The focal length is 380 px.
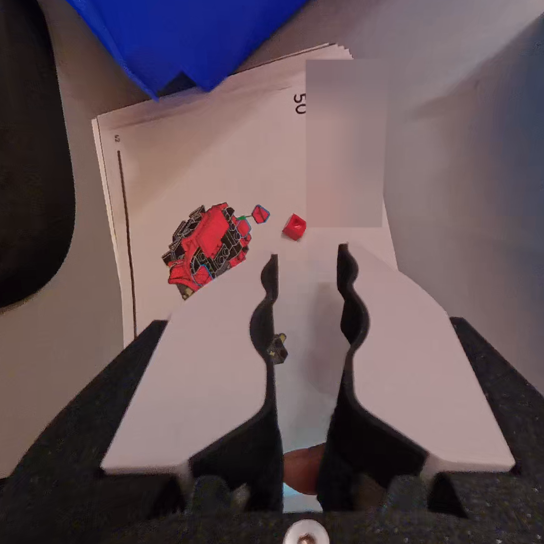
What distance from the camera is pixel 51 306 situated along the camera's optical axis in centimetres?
20.3

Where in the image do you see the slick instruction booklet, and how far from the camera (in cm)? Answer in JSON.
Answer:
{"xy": [203, 161], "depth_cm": 18.9}

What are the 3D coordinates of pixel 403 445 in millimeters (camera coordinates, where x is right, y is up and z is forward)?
(23, -30, 63)

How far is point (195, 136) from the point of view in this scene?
0.192m

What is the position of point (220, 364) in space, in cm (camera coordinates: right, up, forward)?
(-1.0, -2.0, 8.3)

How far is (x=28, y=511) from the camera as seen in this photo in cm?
6.1

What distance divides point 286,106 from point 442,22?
80mm

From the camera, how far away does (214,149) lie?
0.188 m

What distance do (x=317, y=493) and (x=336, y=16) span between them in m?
0.215

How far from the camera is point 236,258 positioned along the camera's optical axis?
179 millimetres

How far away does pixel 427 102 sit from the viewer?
16.6cm

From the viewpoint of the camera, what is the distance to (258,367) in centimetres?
8.1

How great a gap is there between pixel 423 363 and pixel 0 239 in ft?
0.645

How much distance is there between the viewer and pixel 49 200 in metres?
0.196
